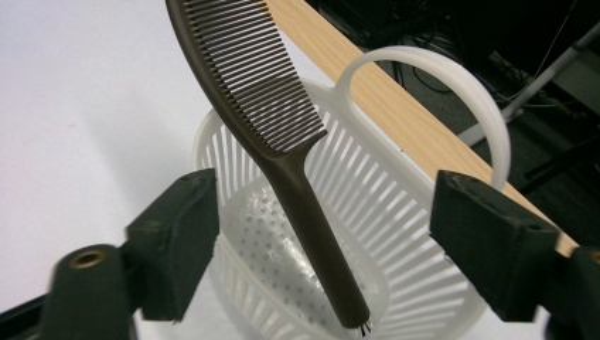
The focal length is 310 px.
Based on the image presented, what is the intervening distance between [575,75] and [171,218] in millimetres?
1559

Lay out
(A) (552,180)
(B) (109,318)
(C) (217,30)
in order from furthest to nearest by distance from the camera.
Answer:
(A) (552,180) → (C) (217,30) → (B) (109,318)

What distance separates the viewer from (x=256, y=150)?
145mm

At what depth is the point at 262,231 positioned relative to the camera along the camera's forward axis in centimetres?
21.0

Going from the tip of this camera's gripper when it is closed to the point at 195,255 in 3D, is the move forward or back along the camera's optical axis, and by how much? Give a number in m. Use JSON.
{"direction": "back", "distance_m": 0.036}

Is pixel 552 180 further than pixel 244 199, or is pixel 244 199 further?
pixel 552 180

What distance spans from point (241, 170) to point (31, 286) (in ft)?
0.434

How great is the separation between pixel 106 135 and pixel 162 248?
21.3cm

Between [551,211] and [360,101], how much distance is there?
1.244 m

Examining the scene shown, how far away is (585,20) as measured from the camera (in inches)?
45.55

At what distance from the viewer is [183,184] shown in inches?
3.27

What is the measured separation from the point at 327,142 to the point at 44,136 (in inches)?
8.12

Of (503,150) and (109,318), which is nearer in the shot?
(109,318)

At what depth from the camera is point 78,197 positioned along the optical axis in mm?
203

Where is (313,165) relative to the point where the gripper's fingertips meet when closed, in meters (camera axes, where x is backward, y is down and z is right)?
(-0.099, -0.010, 0.001)

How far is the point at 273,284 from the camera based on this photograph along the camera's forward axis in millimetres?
192

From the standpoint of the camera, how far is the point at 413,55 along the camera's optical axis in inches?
4.65

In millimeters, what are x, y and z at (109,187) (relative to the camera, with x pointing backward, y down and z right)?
(-211, 13, -131)

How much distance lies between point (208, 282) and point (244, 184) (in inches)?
2.61

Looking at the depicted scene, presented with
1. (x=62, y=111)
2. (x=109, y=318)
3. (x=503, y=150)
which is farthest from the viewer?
(x=62, y=111)

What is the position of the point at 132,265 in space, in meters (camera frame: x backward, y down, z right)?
(-0.063, 0.020, -0.035)

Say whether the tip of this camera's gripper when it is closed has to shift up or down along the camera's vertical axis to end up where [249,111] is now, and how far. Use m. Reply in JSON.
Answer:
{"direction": "up", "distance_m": 0.034}

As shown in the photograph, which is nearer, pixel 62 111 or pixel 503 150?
pixel 503 150

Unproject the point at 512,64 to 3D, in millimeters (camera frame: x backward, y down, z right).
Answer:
(-1517, -522, 1062)

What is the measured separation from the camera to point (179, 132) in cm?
24.8

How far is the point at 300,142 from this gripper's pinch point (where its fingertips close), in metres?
0.052

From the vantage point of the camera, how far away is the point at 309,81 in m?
0.169
